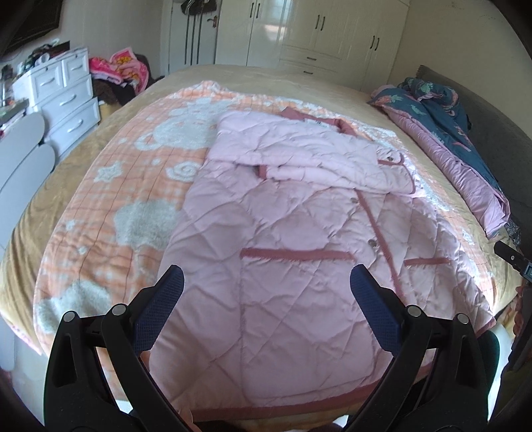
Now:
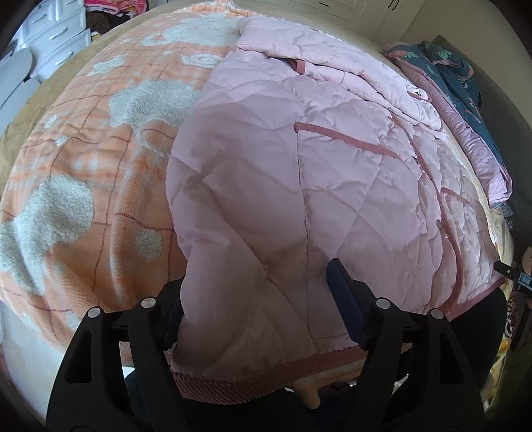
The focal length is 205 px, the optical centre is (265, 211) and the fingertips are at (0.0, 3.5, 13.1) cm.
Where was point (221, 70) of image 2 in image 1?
[192, 197]
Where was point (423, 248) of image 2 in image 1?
[356, 335]
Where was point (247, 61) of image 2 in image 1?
[216, 178]
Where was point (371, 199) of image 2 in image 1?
[297, 307]
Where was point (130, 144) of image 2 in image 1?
[132, 262]
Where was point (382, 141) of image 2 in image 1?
[331, 239]
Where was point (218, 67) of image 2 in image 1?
[190, 192]
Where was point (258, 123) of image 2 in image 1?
[212, 255]
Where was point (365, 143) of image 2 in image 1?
[306, 251]
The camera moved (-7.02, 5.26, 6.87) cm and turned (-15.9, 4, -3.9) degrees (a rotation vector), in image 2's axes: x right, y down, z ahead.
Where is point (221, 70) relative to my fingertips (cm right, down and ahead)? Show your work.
Match in image 1: (192, 197)
Lens distortion: too large to triangulate
Depth: about 18.2 cm
Right of the camera: about -4.8 cm
Down from the camera: about -15.4 cm
From the fingertips = (right, down, depth) - fingertips = (-4.8, -15.4, 18.2) - (0.0, 3.5, 13.1) = (-4.8, -18.9, 5.1) cm
Between the fingers? no
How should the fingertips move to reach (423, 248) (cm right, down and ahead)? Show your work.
Match in image 1: (356, 335)
Lens distortion: too large to triangulate
Depth: about 14.9 cm
Right of the camera: about 14.9 cm
Down from the camera: about 3.5 cm
From the fingertips = (right, down, depth) - fingertips = (14.9, 3.5, 14.9) - (0.0, 3.5, 13.1) = (14.9, 0.0, 1.8) cm
Between the fingers? no
